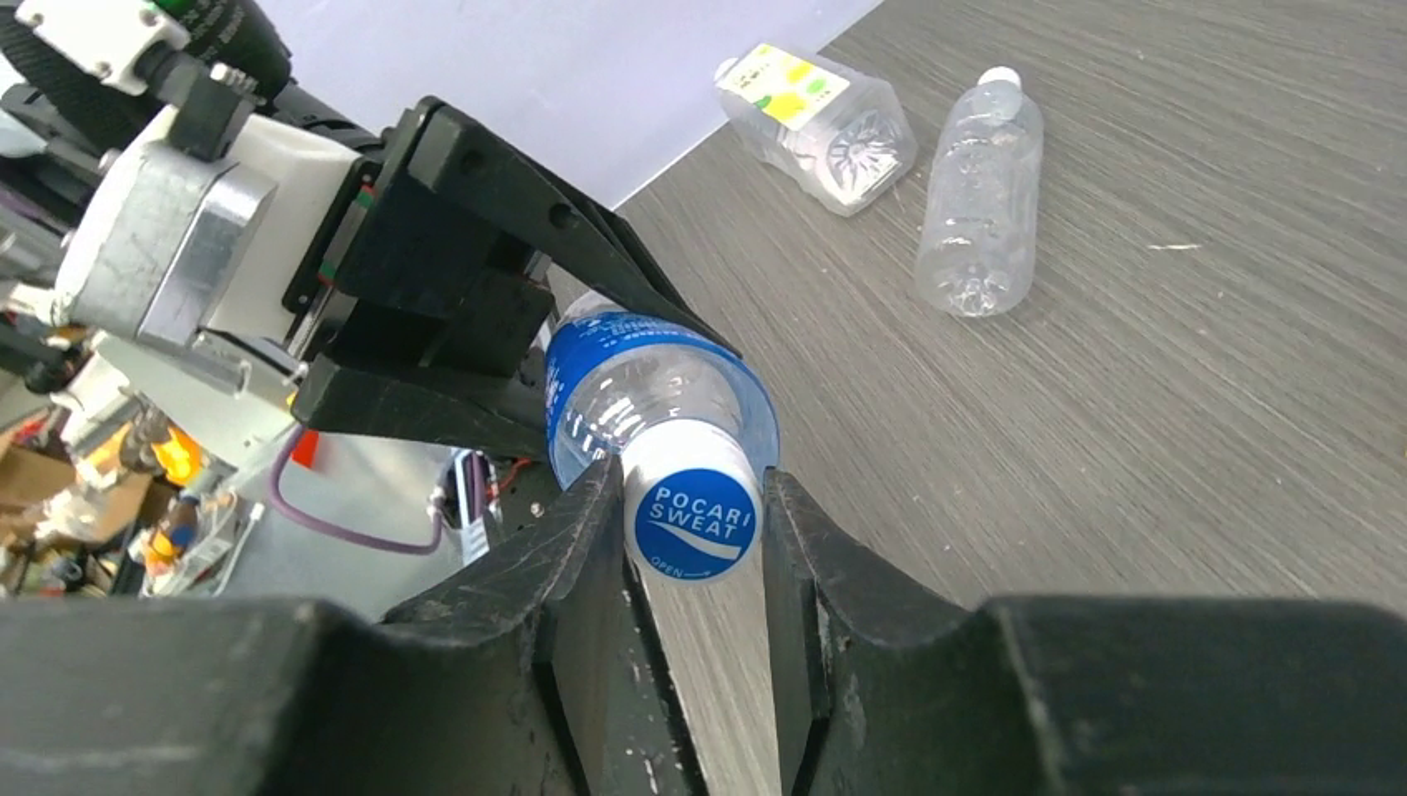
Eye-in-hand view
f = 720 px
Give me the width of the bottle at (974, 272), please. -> Approximately 6.1 centimetres.
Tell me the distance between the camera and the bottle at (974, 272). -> Approximately 39.8 centimetres.
